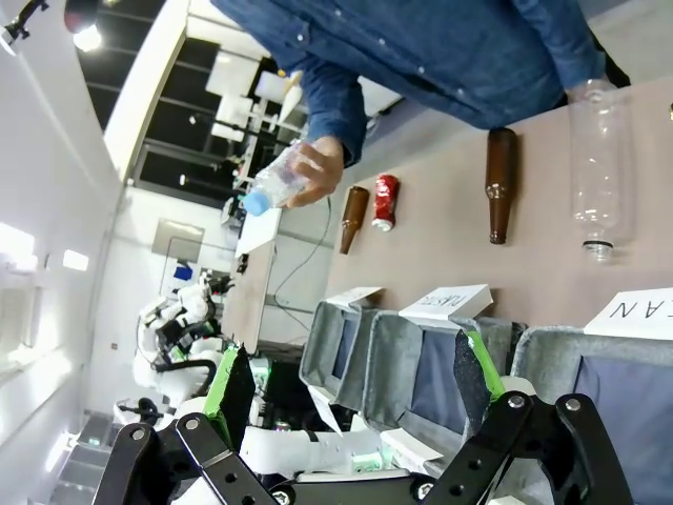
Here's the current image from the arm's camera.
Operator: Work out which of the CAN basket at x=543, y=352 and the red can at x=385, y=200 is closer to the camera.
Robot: The CAN basket.
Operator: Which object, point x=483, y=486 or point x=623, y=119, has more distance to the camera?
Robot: Point x=623, y=119.
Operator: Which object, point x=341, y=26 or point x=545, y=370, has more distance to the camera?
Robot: Point x=341, y=26.
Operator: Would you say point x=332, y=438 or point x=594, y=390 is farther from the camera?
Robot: Point x=332, y=438.
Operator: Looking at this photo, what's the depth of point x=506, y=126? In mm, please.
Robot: 539 millimeters.
